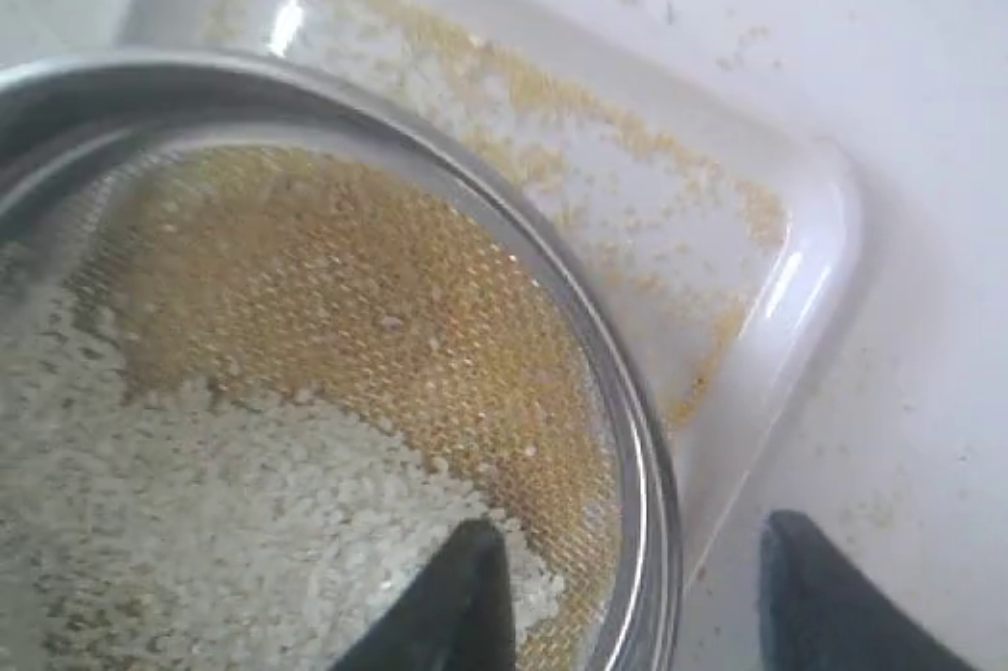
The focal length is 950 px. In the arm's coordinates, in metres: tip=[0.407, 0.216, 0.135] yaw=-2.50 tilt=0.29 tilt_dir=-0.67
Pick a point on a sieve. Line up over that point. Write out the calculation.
Sieve: pixel (164, 172)
Spot straight below the gripper: (644, 453)
Gap right in the picture ~ -0.115 m
Gap up in the picture ~ 0.063 m
Picture right, in the arm's axes = (cos(yaw), sin(yaw)) = (cos(-2.50), sin(-2.50)) = (-0.801, -0.598)
Picture up, in the arm's axes = (-sin(yaw), cos(yaw)) = (0.598, -0.801)
Move = gap right * picture right + gap up * picture up = -0.115 * (-0.801, -0.598) + 0.063 * (0.598, -0.801) = (0.130, 0.018) m
Goal = tip + move = (0.407, 0.216) + (0.130, 0.018) = (0.537, 0.234) m
Length of the move = sqrt(0.130**2 + 0.018**2) = 0.131 m
Already lined up (within 0.02 m)? 0.131 >= 0.02, so no
